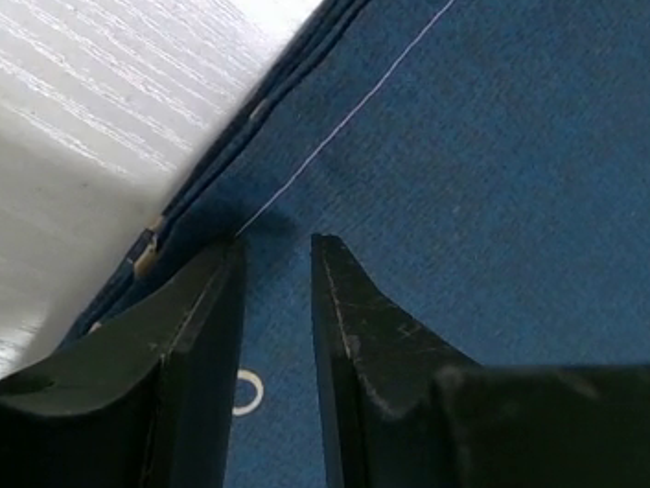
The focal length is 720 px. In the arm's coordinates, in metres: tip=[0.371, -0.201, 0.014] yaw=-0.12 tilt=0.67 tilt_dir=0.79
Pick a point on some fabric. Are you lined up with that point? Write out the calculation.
Fabric: pixel (579, 111)
Going straight down, the gripper lands at: (269, 245)
Offset right in the image: about 0.080 m
Offset up in the image: about 0.018 m
Image right, in the arm's axes = (cos(yaw), sin(yaw)) = (cos(-0.12), sin(-0.12)) = (0.993, -0.120)
Image up, in the arm's axes = (-sin(yaw), cos(yaw)) = (0.120, 0.993)
Move = offset right * image right + offset up * image up = 0.080 * (0.993, -0.120) + 0.018 * (0.120, 0.993) = (0.082, 0.008) m
Goal = tip + move = (0.371, -0.201) + (0.082, 0.008) = (0.453, -0.193) m
Length of the move = sqrt(0.082^2 + 0.008^2) = 0.082 m
Lined up (within 0.02 m)? 0.082 >= 0.02, so no
